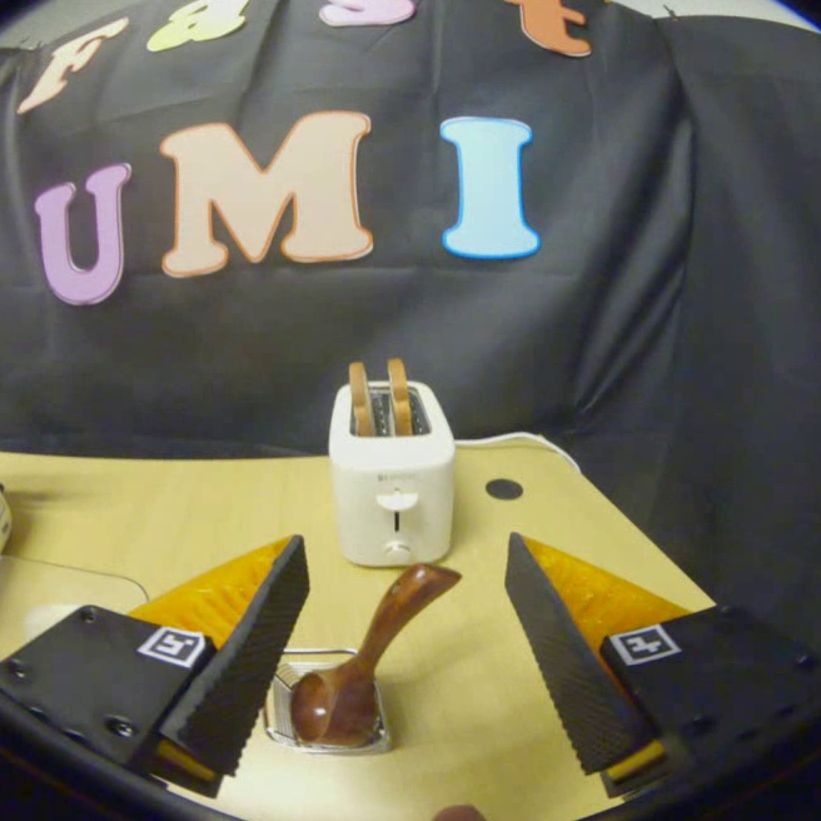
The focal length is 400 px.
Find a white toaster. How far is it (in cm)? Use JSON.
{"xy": [391, 478], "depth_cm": 35.4}
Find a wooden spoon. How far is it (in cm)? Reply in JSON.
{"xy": [364, 660], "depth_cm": 18.8}
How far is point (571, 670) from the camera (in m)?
0.065
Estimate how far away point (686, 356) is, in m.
0.662
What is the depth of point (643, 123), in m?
0.562
